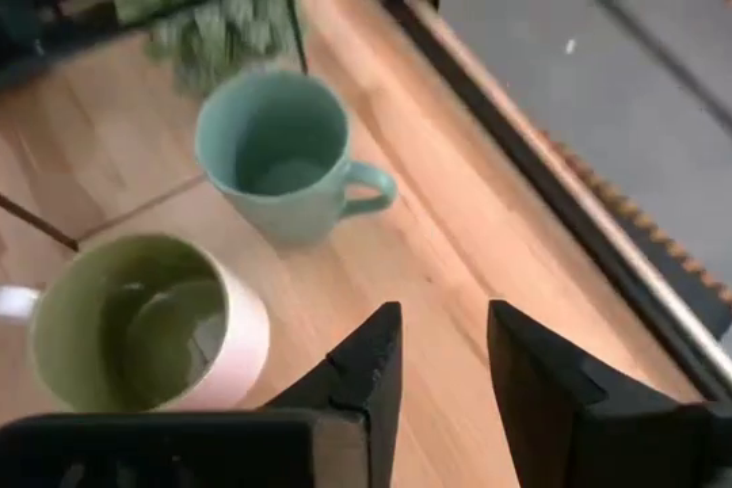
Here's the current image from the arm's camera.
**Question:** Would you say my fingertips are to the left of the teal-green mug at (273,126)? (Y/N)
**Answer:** N

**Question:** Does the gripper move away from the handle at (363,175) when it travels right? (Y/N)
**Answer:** Y

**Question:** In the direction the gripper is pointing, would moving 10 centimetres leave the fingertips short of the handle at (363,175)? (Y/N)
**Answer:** Y

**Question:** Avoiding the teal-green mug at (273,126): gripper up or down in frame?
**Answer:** down

